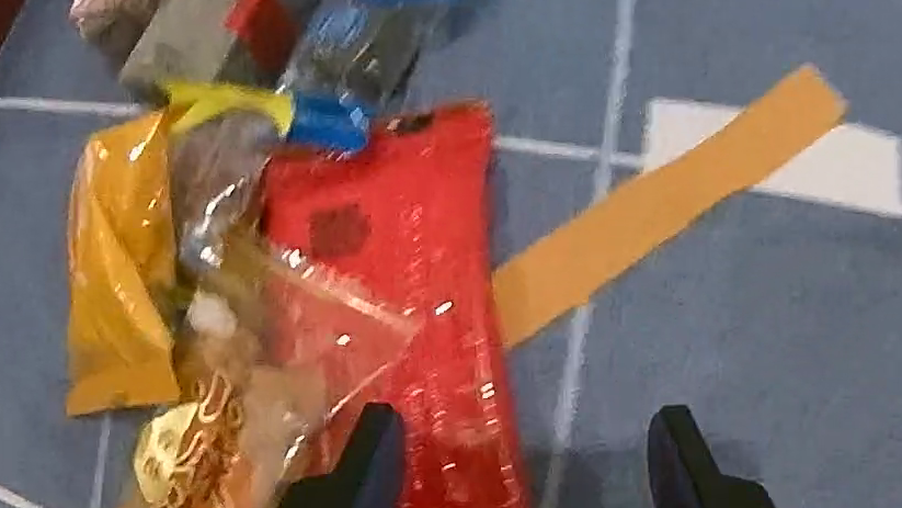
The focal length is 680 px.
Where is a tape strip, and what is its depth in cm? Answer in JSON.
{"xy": [545, 281], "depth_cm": 16.1}
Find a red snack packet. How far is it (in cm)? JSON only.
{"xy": [399, 217], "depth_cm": 15.4}
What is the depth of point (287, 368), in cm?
13.4
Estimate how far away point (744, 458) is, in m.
0.143
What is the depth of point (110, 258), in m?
0.129
